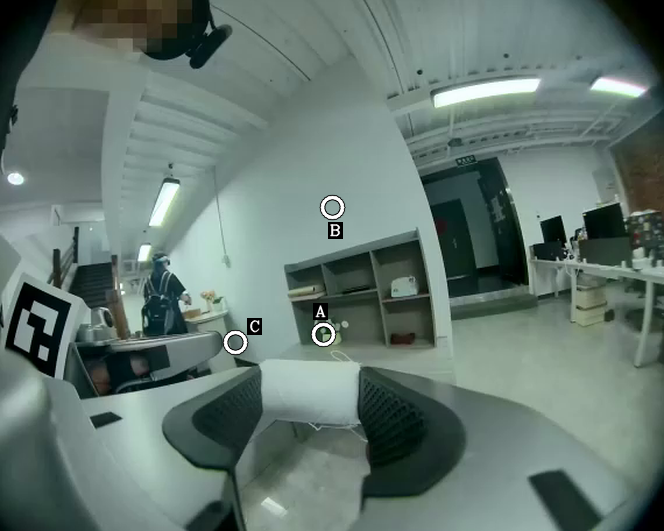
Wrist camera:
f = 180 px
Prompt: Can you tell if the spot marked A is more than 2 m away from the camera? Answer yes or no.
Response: No

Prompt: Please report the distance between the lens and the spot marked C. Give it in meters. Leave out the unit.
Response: 1.73

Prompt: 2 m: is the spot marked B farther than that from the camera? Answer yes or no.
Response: No

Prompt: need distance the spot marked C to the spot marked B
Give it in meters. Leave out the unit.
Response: 1.79

